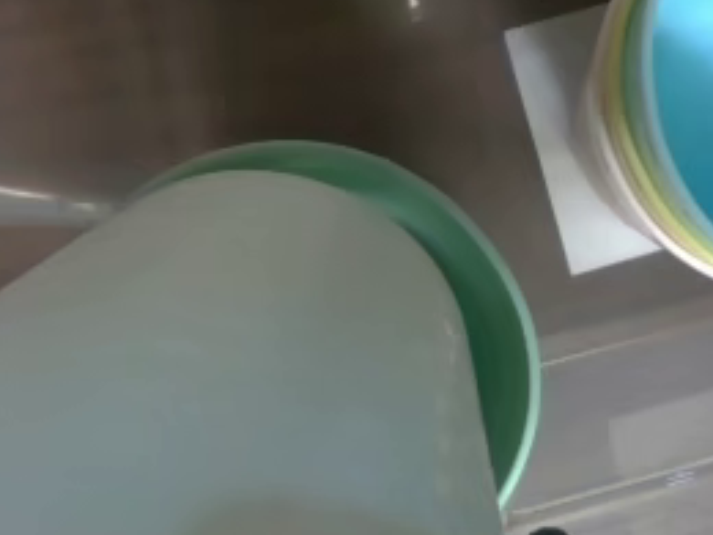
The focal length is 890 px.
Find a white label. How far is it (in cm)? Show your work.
Location: (560, 149)
Endpoints: (552, 20), (613, 265)
Size in pixels = sqrt((613 - 552)^2 + (265 - 20)^2) = 252 px
Actual size ≈ 7.2 cm
Distance from the camera = focal length * actual size / size in pixels = 890 * 7.2 / 252 = 25.4 cm
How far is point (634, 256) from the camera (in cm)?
25.8
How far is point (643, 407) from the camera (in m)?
0.262
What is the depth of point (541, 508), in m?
0.263
